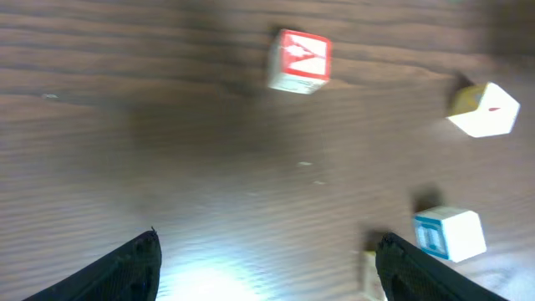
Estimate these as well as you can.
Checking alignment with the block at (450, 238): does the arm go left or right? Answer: Right
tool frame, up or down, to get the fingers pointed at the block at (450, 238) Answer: Down
